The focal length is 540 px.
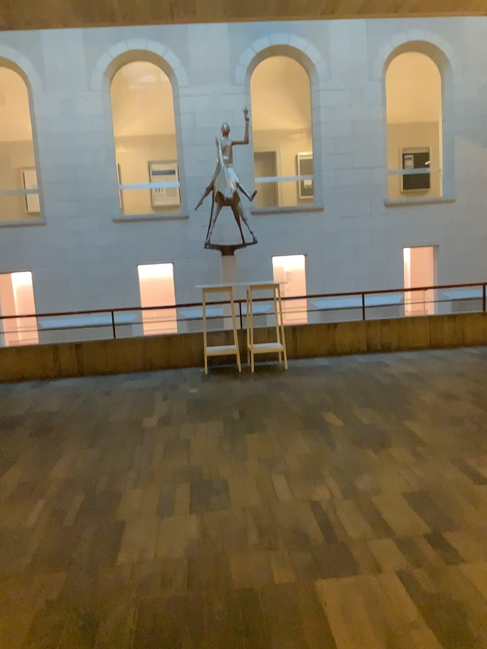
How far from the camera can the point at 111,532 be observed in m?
3.13

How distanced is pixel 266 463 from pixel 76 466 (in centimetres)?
147

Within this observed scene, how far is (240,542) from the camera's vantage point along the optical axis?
293 centimetres

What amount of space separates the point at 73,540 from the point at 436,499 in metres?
2.16

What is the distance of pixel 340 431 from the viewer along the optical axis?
4.58m

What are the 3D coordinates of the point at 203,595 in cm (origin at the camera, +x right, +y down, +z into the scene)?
(-18, 129, 249)

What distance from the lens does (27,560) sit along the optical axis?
289cm

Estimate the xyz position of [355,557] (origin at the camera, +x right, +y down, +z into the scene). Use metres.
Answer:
(0.57, 1.22, 2.73)

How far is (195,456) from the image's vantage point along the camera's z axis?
422 cm

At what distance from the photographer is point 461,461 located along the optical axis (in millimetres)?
3822

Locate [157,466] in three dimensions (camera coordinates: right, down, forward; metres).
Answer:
(-0.64, 1.13, 4.07)

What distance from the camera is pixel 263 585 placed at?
2545 mm

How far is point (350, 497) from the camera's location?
11.1ft

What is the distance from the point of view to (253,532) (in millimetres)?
3031

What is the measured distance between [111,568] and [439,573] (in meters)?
1.62
